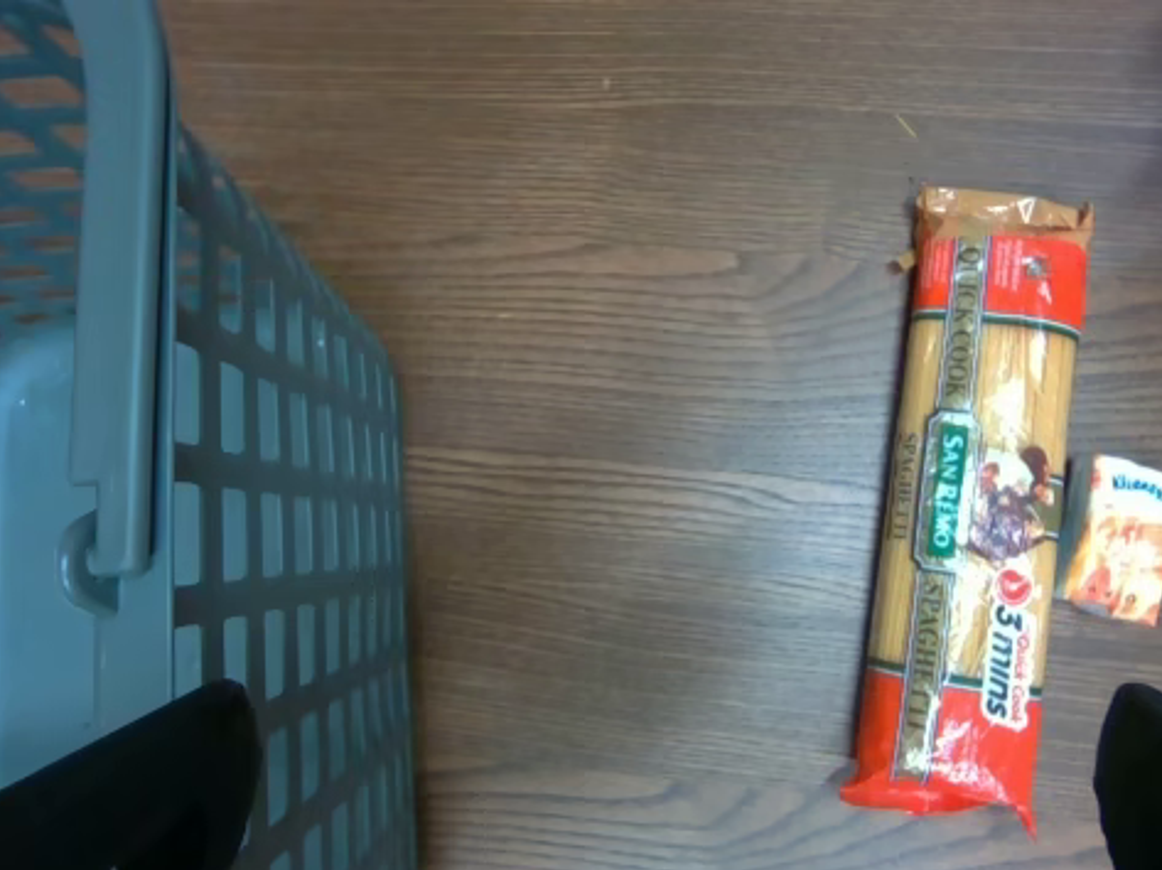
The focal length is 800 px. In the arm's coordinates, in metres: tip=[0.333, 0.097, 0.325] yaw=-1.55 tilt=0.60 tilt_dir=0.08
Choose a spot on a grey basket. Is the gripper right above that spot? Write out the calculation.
Grey basket: pixel (141, 409)
Going straight down, the gripper lands at: (686, 596)
Offset right in the image ≈ -0.112 m
Offset up in the image ≈ 0.049 m
Image right, in the arm's axes = (cos(yaw), sin(yaw)) = (cos(-1.55), sin(-1.55)) = (0.021, -1.000)
Image up, in the arm's axes = (-sin(yaw), cos(yaw)) = (1.000, 0.021)
Move = offset right × image right + offset up × image up = -0.112 × (0.021, -1.000) + 0.049 × (1.000, 0.021) = (0.047, 0.113) m
Goal = tip + move = (0.333, 0.097) + (0.047, 0.113) = (0.380, 0.210) m
Distance to move = √(0.047² + 0.113²) = 0.122 m
Lined up (within 0.02 m)? 0.122 ≥ 0.02, so no
